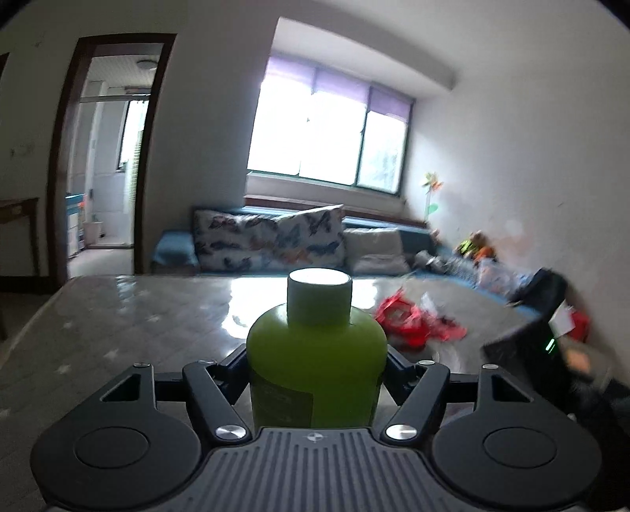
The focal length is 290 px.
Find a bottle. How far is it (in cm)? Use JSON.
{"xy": [317, 355], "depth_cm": 10.3}
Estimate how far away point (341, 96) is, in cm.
292.1
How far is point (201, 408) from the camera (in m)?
0.070
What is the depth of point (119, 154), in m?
3.319
